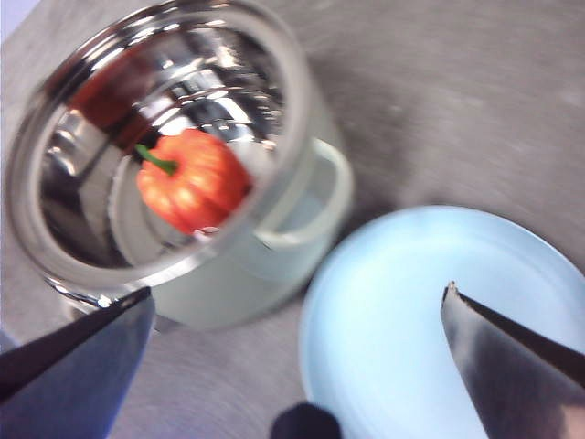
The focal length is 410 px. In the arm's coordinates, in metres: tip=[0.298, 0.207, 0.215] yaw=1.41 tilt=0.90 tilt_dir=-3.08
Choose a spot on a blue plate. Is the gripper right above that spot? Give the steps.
Blue plate: pixel (411, 311)
Where the gripper would land: (368, 378)
Error right in the picture ~ 0.036 m
Error up in the picture ~ 0.046 m
Picture right, in the arm's axes = (cos(yaw), sin(yaw)) = (cos(1.41), sin(1.41)) = (0.160, 0.987)
Picture up, in the arm's axes = (-sin(yaw), cos(yaw)) = (-0.987, 0.160)
Move = error right * picture right + error up * picture up = 0.036 * (0.160, 0.987) + 0.046 * (-0.987, 0.160) = (-0.040, 0.043) m
Goal = tip + move = (0.298, 0.207) + (-0.040, 0.043) = (0.258, 0.250) m
Length of the move = sqrt((-0.040)**2 + 0.043**2) = 0.059 m
Lined up (within 0.02 m)? 0.059 >= 0.02, so no
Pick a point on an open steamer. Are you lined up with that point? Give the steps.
Open steamer: pixel (239, 265)
Where the gripper would land: (368, 378)
Error right in the picture ~ -0.062 m
Error up in the picture ~ 0.054 m
Picture right, in the arm's axes = (cos(yaw), sin(yaw)) = (cos(1.41), sin(1.41)) = (0.160, 0.987)
Picture up, in the arm's axes = (-sin(yaw), cos(yaw)) = (-0.987, 0.160)
Move = error right * picture right + error up * picture up = -0.062 * (0.160, 0.987) + 0.054 * (-0.987, 0.160) = (-0.063, -0.053) m
Goal = tip + move = (0.298, 0.207) + (-0.063, -0.053) = (0.235, 0.154) m
Length of the move = sqrt((-0.063)**2 + (-0.053)**2) = 0.082 m
Lined up (within 0.02 m)? 0.082 >= 0.02, so no
